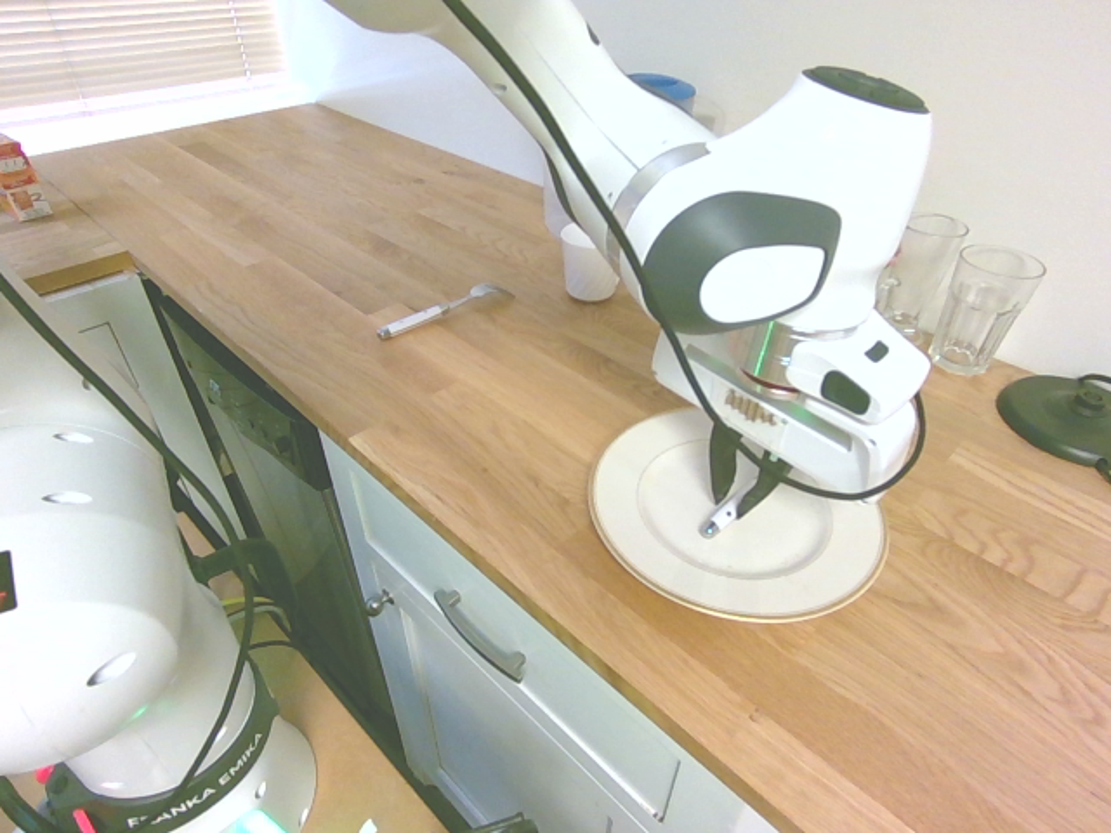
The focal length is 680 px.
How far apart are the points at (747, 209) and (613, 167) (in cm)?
9.1
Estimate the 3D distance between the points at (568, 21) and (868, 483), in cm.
33.7
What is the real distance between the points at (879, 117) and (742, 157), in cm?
6.8
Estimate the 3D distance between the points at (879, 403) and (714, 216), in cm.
16.7
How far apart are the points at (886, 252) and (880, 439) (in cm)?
11.6
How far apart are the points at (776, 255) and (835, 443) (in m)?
0.174
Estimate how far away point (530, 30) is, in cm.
34.7
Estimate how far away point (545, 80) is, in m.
0.371
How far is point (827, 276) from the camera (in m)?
0.367
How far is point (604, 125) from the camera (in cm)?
40.2
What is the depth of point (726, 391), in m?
0.515
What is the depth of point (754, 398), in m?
0.498
